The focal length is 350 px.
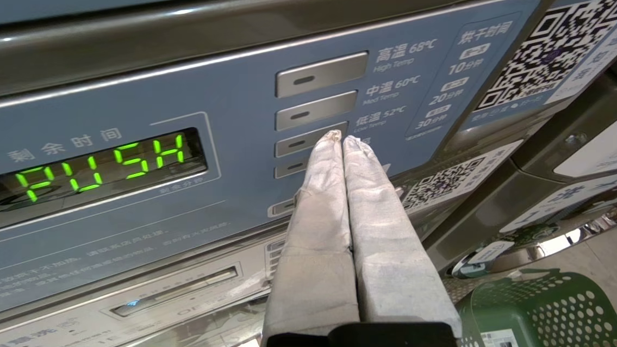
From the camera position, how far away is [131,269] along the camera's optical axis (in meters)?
0.158

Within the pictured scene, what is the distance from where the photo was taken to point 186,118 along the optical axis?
98 mm

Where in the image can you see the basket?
(548, 317)

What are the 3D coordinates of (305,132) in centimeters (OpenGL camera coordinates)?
(-0.1, 1.5, -12.6)

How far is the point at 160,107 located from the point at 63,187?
0.128ft

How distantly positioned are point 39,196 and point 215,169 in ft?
0.165

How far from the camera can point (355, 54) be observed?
0.105 meters

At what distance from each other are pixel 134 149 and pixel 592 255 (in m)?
1.652

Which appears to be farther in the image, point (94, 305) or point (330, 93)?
point (94, 305)

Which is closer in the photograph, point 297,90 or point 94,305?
point 297,90

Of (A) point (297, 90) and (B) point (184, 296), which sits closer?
(A) point (297, 90)

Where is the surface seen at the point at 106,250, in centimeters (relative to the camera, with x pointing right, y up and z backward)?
(-7.8, -3.0, -13.7)

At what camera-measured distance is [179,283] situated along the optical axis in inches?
7.75

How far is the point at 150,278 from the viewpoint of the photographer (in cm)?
17.5

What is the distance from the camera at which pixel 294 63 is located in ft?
0.320

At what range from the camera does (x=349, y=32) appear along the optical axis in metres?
0.097

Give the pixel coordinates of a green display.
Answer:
(101, 168)

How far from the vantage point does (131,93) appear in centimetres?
8.5
